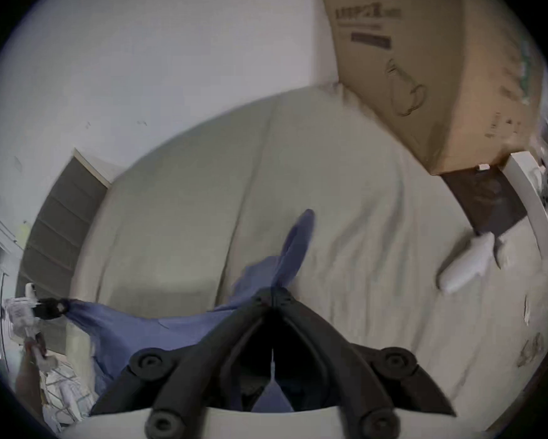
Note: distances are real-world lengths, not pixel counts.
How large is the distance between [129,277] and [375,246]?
1.837 ft

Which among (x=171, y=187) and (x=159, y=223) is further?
(x=171, y=187)

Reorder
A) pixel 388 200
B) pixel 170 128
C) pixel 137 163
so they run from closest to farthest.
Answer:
1. pixel 388 200
2. pixel 170 128
3. pixel 137 163

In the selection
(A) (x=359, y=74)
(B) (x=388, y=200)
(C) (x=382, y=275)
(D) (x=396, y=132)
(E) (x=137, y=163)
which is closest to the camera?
(C) (x=382, y=275)

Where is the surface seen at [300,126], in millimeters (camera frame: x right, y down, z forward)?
(71, -246, 428)

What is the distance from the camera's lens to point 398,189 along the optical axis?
0.840ft

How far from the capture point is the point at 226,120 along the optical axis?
61.8 cm

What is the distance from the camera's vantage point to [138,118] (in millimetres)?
612

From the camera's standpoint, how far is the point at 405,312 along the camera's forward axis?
16.8 centimetres

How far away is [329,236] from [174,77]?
82.8cm

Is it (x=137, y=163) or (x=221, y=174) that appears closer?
(x=221, y=174)

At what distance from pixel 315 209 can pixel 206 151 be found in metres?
0.424

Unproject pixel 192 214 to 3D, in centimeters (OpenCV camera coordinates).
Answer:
(-19.0, -1.0, 38.3)

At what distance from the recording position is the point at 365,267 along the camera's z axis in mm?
218

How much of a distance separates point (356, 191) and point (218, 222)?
26.6 cm

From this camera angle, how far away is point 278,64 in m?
0.533

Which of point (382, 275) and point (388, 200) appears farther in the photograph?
point (388, 200)

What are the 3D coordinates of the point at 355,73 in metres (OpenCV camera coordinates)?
(0.257, -0.451, 0.390)

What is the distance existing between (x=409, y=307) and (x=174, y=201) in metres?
0.554

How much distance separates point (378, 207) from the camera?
0.833 ft

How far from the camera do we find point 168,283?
30.8cm

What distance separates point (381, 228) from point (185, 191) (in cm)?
46.6

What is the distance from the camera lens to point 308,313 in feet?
0.252
